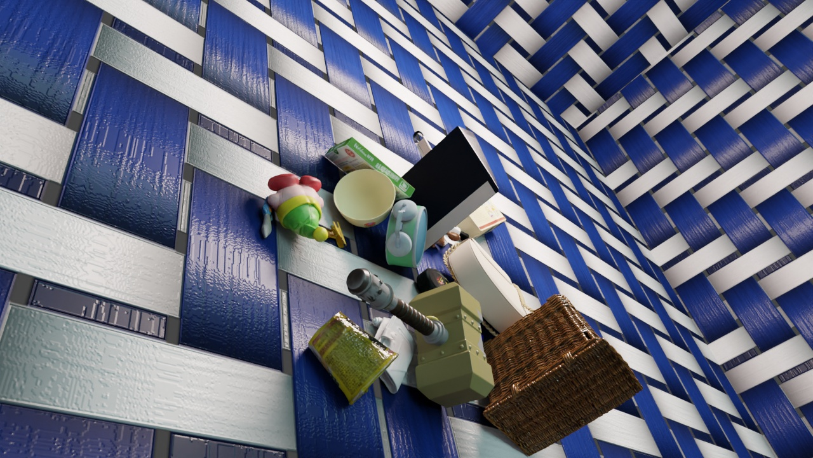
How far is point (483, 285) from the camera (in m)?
1.202
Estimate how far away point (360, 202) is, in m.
1.105
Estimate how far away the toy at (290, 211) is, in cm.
97.3
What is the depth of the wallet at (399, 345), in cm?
95.2
